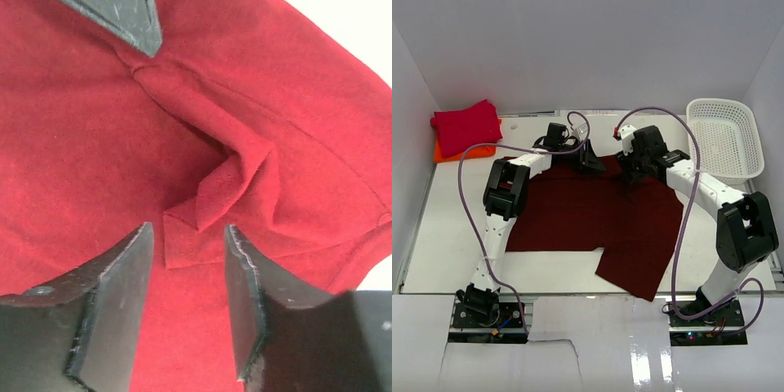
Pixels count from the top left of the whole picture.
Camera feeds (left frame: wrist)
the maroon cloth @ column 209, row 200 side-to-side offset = right: 1.2 cm
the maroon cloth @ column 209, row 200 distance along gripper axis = 5.9 cm
